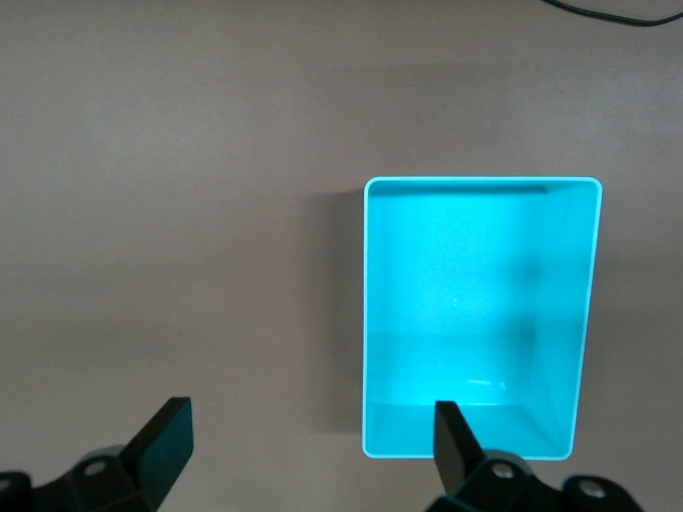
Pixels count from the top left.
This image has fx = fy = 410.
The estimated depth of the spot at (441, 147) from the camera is 50.3 cm.
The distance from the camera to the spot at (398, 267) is 53.3 cm.
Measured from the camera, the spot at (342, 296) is 54.1 cm away.
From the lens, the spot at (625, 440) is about 56.9 cm away.
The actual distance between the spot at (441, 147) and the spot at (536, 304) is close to 23.8 cm.
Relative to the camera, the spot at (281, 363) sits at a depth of 56.2 cm.
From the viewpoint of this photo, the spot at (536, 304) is 53.6 cm away.
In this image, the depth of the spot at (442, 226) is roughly 52.2 cm.
